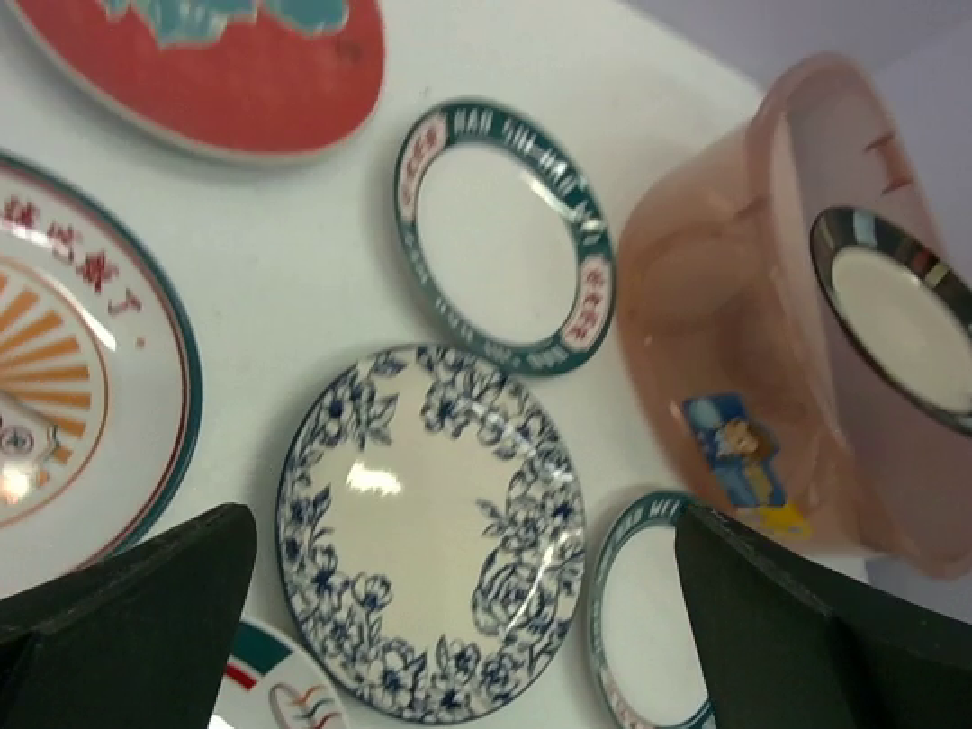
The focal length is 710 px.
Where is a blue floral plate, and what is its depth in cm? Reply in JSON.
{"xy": [432, 522], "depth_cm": 42.0}
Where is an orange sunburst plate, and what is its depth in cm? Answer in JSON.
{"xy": [18, 378], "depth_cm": 29.9}
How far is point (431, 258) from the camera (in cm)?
45.3
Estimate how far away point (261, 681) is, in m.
0.334
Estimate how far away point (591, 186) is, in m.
0.542
